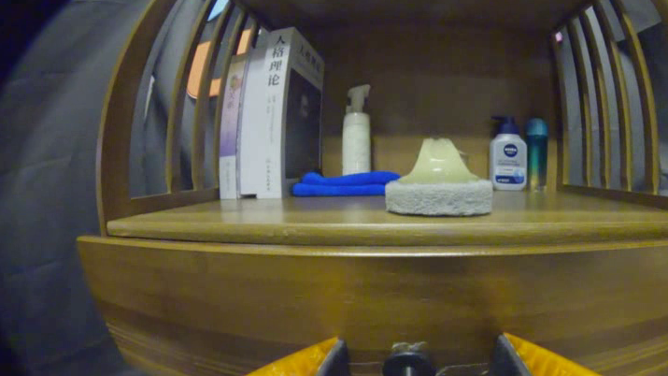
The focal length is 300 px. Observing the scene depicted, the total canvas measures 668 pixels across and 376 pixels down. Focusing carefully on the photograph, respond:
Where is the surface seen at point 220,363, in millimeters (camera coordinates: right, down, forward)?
(-92, 131, 166)

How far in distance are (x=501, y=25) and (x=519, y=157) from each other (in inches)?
12.54

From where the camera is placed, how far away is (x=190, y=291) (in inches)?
6.48

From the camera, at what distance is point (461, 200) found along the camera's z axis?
16.5 cm

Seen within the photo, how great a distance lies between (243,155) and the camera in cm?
42.7

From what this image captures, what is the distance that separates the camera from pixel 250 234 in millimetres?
164

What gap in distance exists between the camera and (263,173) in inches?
16.42

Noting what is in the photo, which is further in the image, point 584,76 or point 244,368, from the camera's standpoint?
point 584,76

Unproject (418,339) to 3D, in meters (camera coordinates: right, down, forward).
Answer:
(0.039, 0.089, 0.131)

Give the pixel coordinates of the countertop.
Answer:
[564,223]

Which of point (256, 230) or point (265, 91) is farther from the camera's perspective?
point (265, 91)

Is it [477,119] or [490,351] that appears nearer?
[490,351]

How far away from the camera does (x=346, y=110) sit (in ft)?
1.856

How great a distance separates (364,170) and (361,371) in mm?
394

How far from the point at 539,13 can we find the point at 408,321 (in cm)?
58.6

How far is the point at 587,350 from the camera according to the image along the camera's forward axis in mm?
106

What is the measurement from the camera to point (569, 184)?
1.321ft

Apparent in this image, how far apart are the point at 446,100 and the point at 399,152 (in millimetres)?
148
